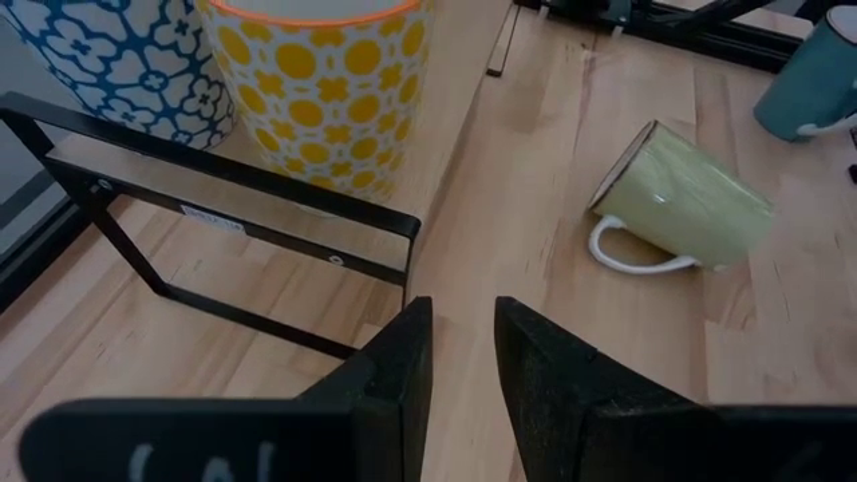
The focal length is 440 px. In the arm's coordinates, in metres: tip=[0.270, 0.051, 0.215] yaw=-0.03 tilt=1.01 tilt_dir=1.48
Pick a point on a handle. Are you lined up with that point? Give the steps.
Handle: pixel (611, 222)
Spot straight below the gripper: (417, 480)
Error right in the picture ≈ 0.166 m
Error up in the picture ≈ 0.199 m
Picture right, in the arm's axes = (cos(yaw), sin(yaw)) = (cos(-0.03), sin(-0.03)) = (1.000, -0.030)
Picture up, in the arm's axes = (-sin(yaw), cos(yaw)) = (0.030, 1.000)
Move = error right × picture right + error up × picture up = 0.166 × (1.000, -0.030) + 0.199 × (0.030, 1.000) = (0.172, 0.194) m
Goal = tip + move = (0.270, 0.051) + (0.172, 0.194) = (0.442, 0.245) m
Distance to move = √(0.172² + 0.194²) = 0.259 m
Lined up (within 0.02 m)? 0.259 ≥ 0.02, so no
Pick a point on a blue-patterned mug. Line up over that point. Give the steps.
Blue-patterned mug: pixel (123, 48)
Spot straight below the gripper: (417, 480)
Error right in the picture ≈ -0.130 m
Error up in the picture ≈ 0.111 m
Picture right, in the arm's axes = (cos(yaw), sin(yaw)) = (cos(-0.03), sin(-0.03)) = (1.000, -0.030)
Picture up, in the arm's axes = (-sin(yaw), cos(yaw)) = (0.030, 1.000)
Move = error right × picture right + error up × picture up = -0.130 × (1.000, -0.030) + 0.111 × (0.030, 1.000) = (-0.127, 0.115) m
Goal = tip + move = (0.270, 0.051) + (-0.127, 0.115) = (0.143, 0.166) m
Distance to move = √((-0.127)² + 0.115²) = 0.171 m
Lined up already (within 0.02 m)? 0.171 ≥ 0.02, so no
